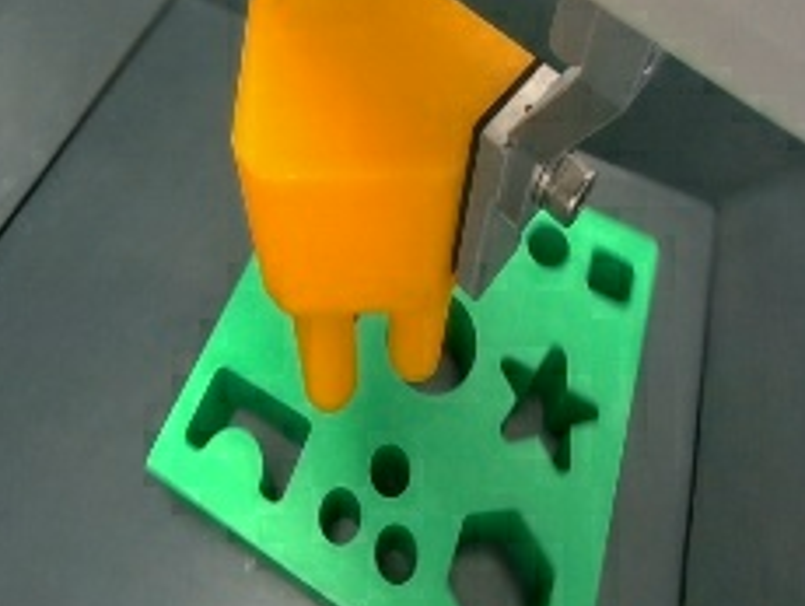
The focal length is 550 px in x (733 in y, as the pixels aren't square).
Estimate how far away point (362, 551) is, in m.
0.272
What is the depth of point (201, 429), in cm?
31.5
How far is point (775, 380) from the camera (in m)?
0.320
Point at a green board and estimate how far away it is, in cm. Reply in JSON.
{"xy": [390, 502], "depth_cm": 28.2}
